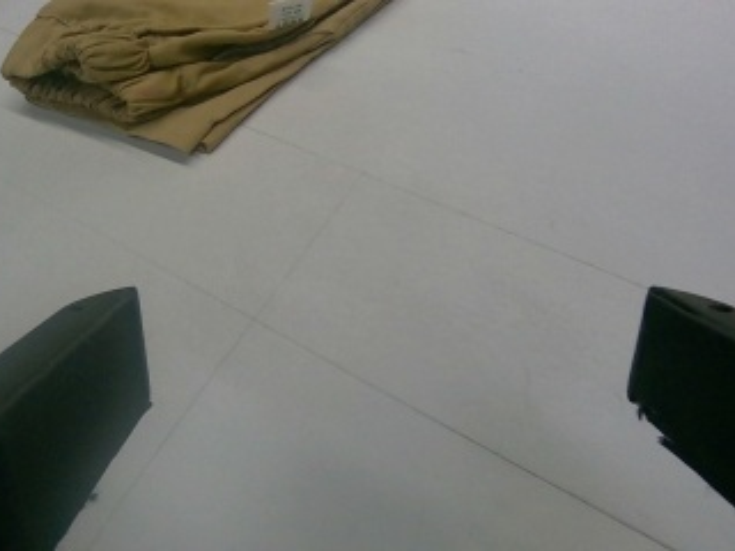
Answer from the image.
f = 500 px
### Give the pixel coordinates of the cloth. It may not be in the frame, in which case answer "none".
(x=182, y=56)

